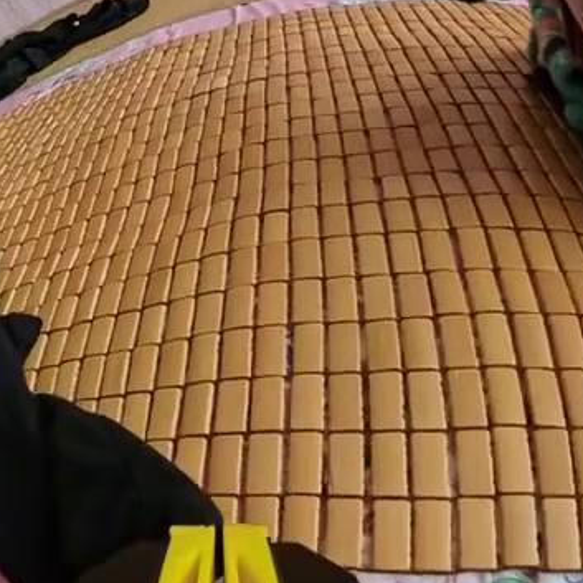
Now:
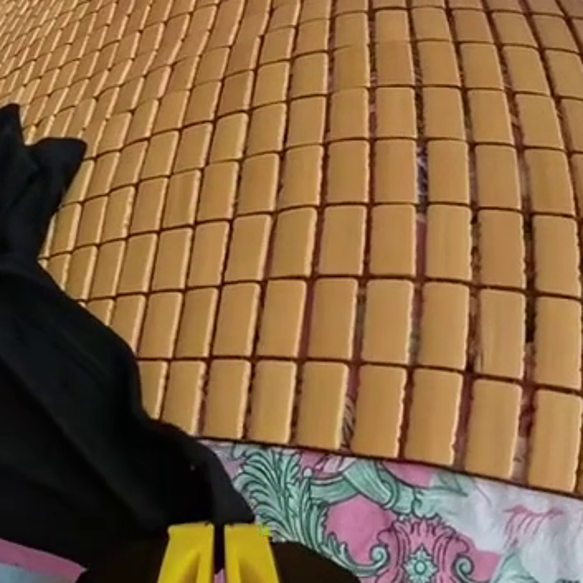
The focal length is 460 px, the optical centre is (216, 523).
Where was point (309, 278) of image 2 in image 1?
[208, 436]
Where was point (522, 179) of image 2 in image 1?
[362, 346]
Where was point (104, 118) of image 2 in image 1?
[56, 298]
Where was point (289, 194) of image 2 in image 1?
[194, 371]
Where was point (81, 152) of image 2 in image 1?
[37, 327]
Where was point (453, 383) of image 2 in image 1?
[312, 504]
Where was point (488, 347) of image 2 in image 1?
[336, 475]
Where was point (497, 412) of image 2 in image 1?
[346, 520]
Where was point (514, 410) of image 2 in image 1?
[358, 517]
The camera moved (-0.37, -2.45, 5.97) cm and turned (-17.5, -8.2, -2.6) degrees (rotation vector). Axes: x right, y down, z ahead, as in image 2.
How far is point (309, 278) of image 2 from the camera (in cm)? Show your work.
Same point in image 1: (208, 436)
Lens distortion: too large to triangulate
Depth ≈ 17.8 cm
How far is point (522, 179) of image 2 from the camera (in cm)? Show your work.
Same point in image 1: (362, 346)
Lens distortion: too large to triangulate
Depth ≈ 13.2 cm
